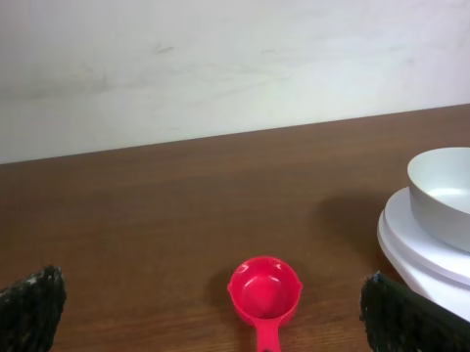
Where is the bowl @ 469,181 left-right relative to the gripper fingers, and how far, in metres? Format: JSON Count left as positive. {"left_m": -0.252}
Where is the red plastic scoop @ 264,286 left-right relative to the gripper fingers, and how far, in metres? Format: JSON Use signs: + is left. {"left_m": -0.042}
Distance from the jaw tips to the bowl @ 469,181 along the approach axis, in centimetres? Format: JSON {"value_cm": 21.2}
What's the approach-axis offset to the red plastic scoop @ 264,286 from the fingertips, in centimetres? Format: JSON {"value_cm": 14.3}
